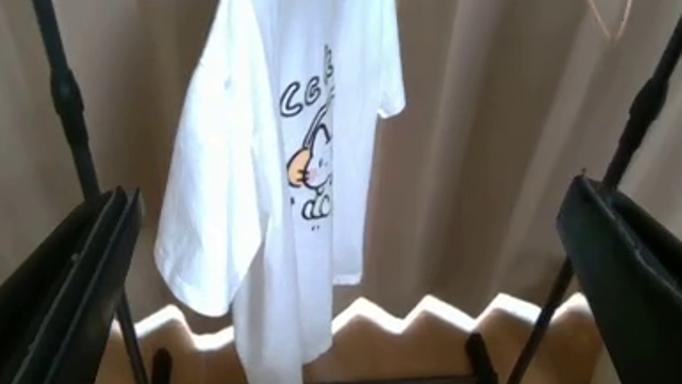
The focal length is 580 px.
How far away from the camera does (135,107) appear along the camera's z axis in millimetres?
963

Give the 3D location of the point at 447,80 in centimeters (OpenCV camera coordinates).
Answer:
(17.2, -18.3, 97.9)

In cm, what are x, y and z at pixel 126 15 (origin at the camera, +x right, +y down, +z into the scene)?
(-31.7, -26.2, 85.5)

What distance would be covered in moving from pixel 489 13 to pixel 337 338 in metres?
0.833

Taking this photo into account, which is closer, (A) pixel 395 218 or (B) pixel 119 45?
(B) pixel 119 45

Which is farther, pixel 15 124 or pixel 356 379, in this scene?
pixel 356 379

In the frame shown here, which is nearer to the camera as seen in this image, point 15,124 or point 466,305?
point 15,124

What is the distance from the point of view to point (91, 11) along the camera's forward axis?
0.843m

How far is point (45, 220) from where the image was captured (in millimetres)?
1104

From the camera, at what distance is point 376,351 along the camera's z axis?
1.400 meters

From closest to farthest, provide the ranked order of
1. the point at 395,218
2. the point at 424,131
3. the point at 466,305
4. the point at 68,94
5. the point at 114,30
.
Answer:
the point at 68,94
the point at 114,30
the point at 424,131
the point at 395,218
the point at 466,305

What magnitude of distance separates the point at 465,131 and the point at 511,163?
0.379ft

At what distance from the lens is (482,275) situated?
1360 mm

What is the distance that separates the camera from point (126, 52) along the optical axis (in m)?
0.896

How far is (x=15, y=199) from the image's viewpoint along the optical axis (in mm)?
1051

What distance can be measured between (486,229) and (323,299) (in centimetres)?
50.0

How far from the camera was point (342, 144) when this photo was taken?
35.00 inches

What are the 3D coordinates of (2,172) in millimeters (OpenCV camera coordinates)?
(-605, -36, 1006)

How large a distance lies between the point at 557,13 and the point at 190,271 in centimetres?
72.4

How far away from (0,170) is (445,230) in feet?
2.966

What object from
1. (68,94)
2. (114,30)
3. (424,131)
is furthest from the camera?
(424,131)

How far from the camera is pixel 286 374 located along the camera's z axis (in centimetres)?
77.6

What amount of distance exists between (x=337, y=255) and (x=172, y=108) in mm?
388
